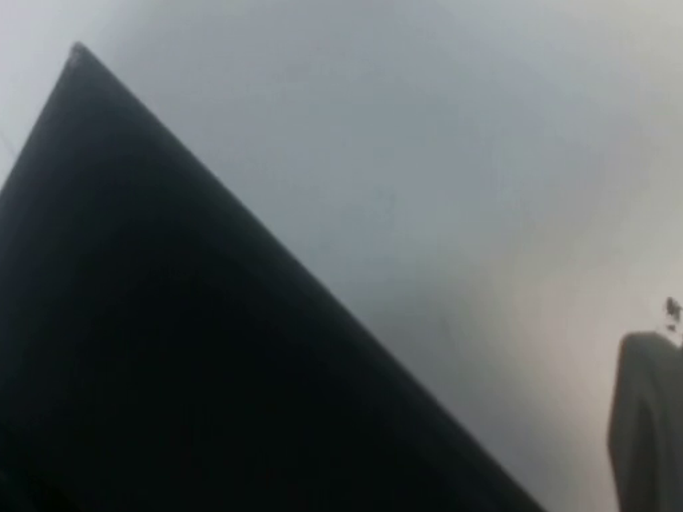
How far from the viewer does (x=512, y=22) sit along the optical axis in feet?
0.614

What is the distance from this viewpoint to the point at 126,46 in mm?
212

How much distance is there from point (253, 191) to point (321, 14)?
4.7cm

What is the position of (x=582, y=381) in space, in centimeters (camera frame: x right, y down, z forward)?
(5.4, 2.8, 18.1)

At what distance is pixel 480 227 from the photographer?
18.9 cm

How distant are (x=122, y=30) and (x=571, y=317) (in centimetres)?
13.4

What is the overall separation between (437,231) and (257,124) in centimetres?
5.3

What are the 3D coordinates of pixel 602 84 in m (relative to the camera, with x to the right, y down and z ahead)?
(0.059, -0.039, 0.181)

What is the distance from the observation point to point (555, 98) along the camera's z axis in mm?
184

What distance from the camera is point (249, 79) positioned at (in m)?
0.204

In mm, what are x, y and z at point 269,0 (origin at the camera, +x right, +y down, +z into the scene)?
(-18, -64, 203)

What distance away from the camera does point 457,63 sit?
0.190m

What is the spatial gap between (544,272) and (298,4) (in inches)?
3.48

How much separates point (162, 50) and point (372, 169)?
6.3 cm

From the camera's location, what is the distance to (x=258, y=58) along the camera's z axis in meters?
0.203

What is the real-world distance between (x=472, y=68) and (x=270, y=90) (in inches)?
1.97

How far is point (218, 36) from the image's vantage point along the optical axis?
206 mm

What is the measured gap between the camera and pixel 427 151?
7.50 inches
